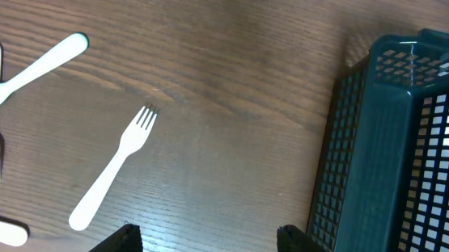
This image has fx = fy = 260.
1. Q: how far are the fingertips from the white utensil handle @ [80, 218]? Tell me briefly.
It measures 25.5 centimeters.
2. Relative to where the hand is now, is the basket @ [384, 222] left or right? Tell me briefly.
Right.
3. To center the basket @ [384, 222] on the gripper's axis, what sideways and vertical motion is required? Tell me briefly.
Go 21.9 centimeters to the right and 15.2 centimeters down.
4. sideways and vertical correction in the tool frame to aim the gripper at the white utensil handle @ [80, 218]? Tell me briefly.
Move 14.4 centimeters to the left and 13.5 centimeters down.
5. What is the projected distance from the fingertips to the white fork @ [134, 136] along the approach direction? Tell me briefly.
Around 20.7 centimeters to go.
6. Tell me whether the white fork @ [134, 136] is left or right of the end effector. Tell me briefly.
I'm going with left.
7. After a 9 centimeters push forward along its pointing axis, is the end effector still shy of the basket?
yes
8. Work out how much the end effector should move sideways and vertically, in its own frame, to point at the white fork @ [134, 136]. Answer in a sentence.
The gripper should go 8.2 centimeters to the left and 5.2 centimeters down.
